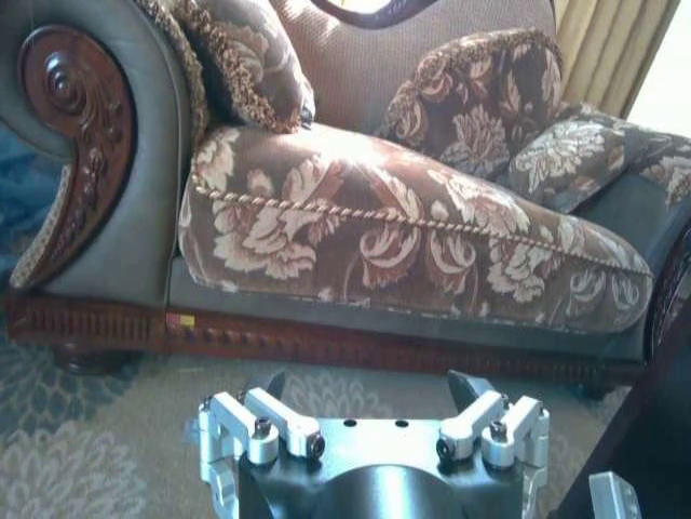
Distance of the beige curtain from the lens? About 259.2 cm
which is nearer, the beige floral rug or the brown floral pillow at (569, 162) The beige floral rug
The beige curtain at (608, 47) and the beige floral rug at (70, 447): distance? About 343.7 cm
